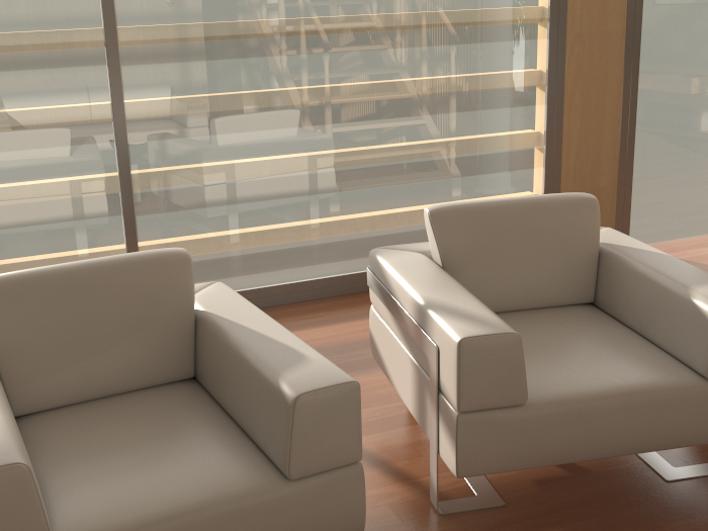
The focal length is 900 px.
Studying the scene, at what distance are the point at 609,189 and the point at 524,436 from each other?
2794mm

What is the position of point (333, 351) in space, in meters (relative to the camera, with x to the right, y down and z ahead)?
(-0.09, 0.35, 3.66)

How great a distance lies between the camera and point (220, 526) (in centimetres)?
190

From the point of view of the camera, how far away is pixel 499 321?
7.60 ft

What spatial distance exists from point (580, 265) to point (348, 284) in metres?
1.61

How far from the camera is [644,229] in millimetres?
5010

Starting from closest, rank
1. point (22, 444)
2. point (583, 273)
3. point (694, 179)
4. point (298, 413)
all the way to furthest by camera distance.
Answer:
point (22, 444) → point (298, 413) → point (583, 273) → point (694, 179)

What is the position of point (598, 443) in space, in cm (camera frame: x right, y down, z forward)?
(64, 47, 238)

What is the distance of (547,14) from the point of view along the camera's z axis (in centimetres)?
441

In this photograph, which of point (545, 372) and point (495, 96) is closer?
point (545, 372)

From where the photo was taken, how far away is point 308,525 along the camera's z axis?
2.01 meters

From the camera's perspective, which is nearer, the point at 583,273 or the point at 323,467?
the point at 323,467

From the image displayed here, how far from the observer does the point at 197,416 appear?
223 centimetres

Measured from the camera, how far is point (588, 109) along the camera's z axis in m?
4.64

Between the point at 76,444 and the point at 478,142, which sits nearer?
the point at 76,444

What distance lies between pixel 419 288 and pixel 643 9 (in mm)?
2790

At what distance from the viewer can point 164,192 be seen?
3.87m

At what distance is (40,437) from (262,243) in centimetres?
207

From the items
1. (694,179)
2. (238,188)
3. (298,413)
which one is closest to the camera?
(298,413)

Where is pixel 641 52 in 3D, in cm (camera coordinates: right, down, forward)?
(149, -110, 470)

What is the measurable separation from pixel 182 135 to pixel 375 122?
0.92 metres

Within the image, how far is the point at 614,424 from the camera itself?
93.5 inches

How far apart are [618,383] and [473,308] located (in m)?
0.42
